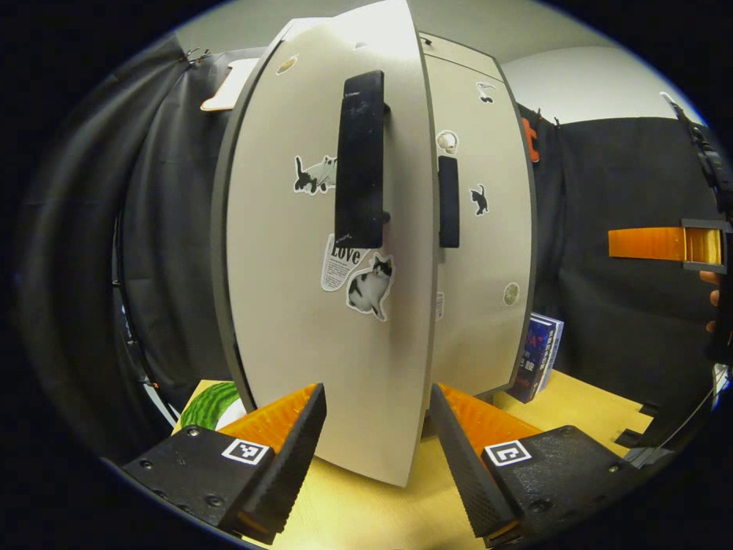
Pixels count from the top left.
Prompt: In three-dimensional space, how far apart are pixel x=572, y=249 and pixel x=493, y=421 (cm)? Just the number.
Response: 106.4

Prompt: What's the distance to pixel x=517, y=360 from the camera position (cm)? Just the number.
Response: 39.5

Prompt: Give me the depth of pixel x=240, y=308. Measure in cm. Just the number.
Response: 27.9

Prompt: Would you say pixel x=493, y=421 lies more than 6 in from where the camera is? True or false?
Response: False.

